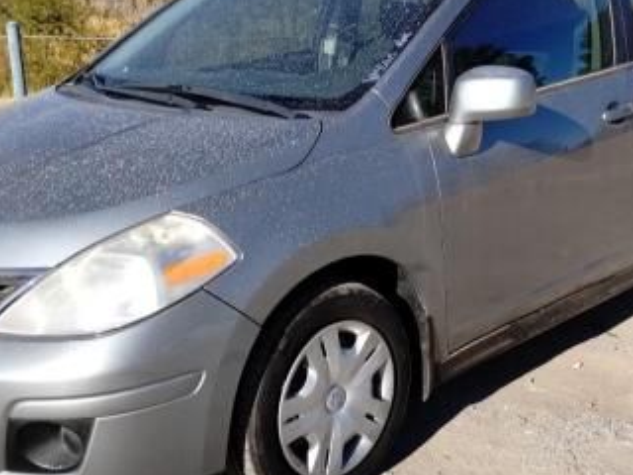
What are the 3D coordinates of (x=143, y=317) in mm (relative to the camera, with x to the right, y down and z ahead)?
(-435, 202, 2615)

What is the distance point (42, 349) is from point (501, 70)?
1.61 m

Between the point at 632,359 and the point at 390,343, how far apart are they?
4.97ft

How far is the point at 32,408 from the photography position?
261 cm

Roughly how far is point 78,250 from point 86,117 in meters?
0.92

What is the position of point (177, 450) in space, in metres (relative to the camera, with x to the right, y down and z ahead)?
(-0.37, 0.56, 2.72)

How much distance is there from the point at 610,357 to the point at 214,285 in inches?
85.6

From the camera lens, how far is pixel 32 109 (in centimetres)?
373

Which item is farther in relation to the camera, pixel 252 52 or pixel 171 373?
pixel 252 52

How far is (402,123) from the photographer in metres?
3.19

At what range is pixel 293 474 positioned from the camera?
2995 mm

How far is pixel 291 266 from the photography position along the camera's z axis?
281cm

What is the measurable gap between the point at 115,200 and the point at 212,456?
734 mm

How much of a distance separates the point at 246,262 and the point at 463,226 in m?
0.88

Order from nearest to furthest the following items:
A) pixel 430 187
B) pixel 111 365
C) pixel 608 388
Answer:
pixel 111 365 → pixel 430 187 → pixel 608 388

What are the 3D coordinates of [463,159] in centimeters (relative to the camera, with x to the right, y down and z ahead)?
(47, -25, 329)

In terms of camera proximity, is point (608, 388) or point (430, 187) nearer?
point (430, 187)

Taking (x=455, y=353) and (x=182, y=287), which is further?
(x=455, y=353)

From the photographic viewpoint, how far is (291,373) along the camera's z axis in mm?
2904

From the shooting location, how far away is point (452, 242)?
129 inches

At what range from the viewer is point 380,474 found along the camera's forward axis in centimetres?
334

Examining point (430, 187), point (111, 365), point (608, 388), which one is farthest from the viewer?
point (608, 388)

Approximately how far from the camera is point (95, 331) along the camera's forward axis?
2602 millimetres
